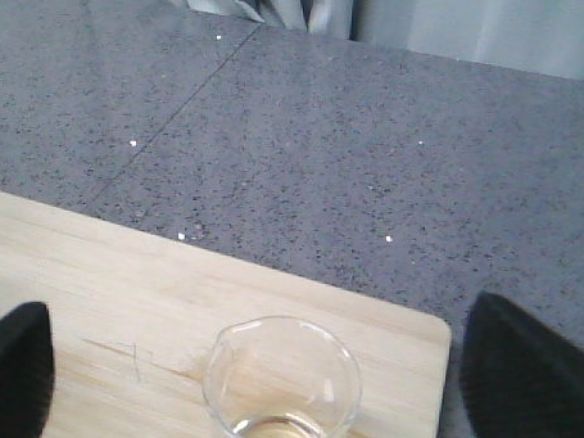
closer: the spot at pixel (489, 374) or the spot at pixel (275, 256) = spot at pixel (489, 374)
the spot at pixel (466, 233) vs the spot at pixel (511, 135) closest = spot at pixel (466, 233)
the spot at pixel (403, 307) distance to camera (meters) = 0.306
